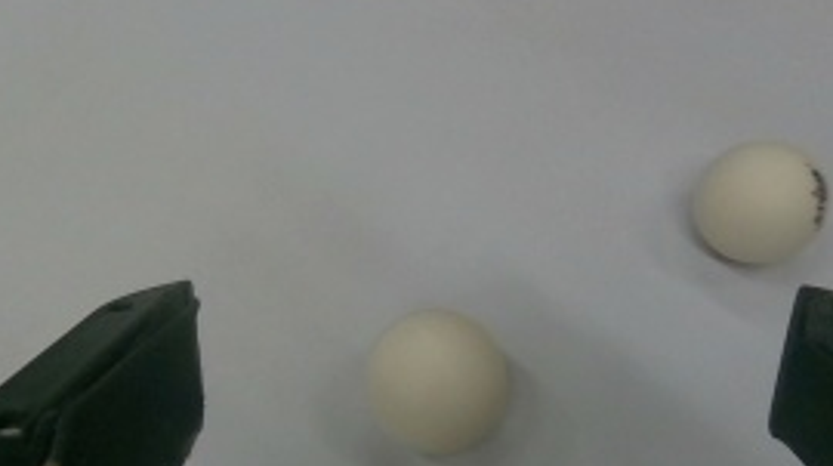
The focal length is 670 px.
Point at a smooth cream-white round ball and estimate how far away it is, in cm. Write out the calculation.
Position in the image: (439, 374)
Endpoints: (438, 313), (438, 455)
Span in the image = 455 - 313 = 142 px
True span: about 3.8 cm
Depth = focal length * true span / span in the image = 670 * 3.8 / 142 = 17.9 cm
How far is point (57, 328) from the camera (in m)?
0.219
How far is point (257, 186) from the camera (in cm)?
24.9
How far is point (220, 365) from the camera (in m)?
0.213
